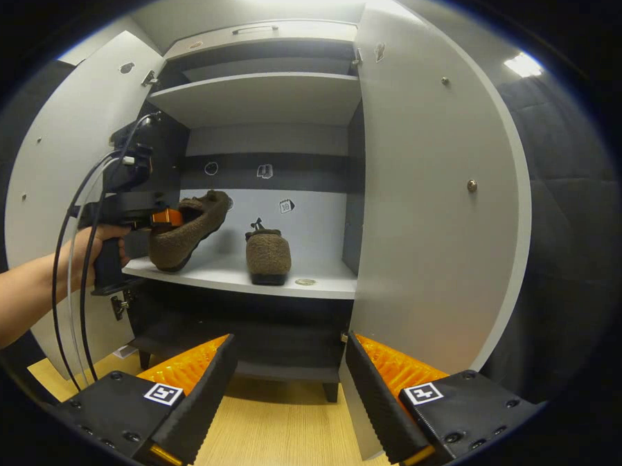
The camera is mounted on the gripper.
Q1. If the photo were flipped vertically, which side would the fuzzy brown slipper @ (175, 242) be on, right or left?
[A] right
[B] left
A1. [B]

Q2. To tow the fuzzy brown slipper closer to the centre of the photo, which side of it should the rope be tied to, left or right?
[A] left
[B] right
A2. [B]

